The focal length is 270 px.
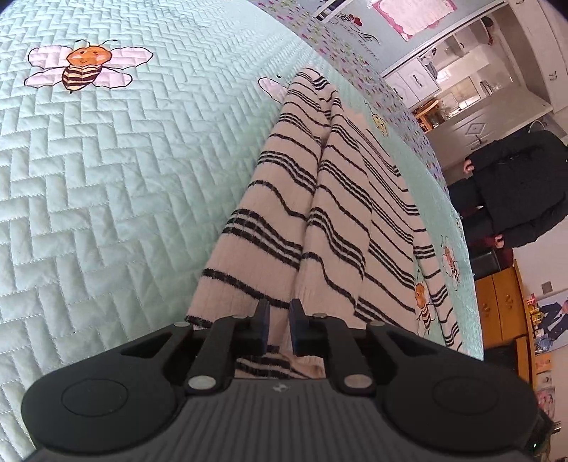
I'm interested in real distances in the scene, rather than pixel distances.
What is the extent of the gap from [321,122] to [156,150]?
24.7 centimetres

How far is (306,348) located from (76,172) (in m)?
0.185

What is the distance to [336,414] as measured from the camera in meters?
0.050

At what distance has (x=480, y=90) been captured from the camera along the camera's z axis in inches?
131.45

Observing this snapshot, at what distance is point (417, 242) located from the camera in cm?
46.9

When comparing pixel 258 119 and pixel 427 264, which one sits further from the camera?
pixel 427 264

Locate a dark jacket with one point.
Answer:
(514,188)

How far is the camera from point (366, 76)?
94.8 cm

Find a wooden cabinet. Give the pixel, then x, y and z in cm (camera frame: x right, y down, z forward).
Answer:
[497, 305], at (122.1, 35.8, 106.6)

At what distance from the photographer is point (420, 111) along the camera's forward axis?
3.805m

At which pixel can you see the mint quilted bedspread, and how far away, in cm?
(124, 177), 16.8 cm

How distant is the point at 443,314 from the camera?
0.435m

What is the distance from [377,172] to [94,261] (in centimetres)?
45.3

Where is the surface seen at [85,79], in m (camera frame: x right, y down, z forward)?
(-0.183, -0.153, 0.163)

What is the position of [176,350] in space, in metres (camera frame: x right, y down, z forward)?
(-0.033, 0.035, 0.076)

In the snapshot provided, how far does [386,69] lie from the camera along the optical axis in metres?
1.802

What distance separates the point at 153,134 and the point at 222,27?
0.333 m

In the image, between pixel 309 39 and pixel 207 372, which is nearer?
pixel 207 372

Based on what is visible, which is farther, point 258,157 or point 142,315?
point 258,157

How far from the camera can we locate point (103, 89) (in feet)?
0.572
